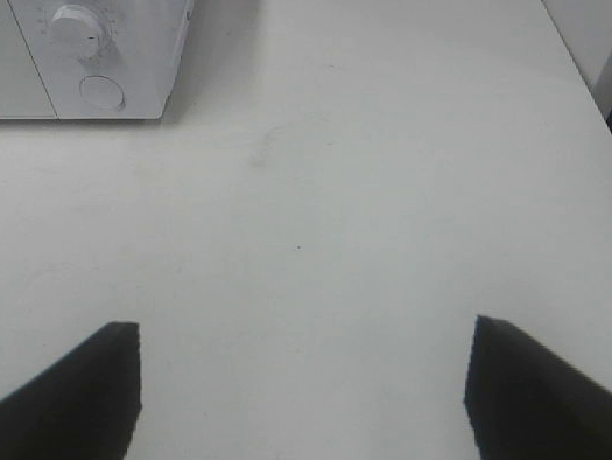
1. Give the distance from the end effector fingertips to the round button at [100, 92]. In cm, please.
43.2 centimetres
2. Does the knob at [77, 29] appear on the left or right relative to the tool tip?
left
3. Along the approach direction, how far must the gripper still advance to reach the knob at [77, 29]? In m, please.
0.352 metres
